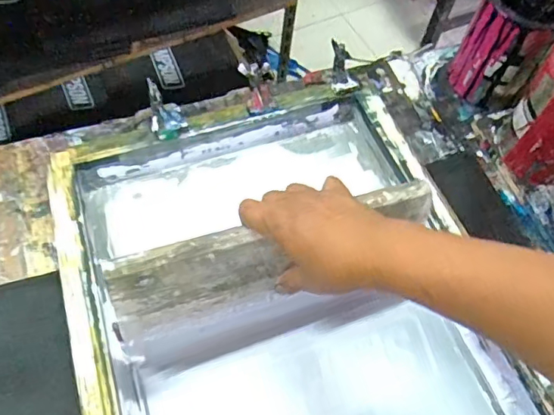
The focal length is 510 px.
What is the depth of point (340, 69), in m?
0.641
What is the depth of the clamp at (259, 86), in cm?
62.4
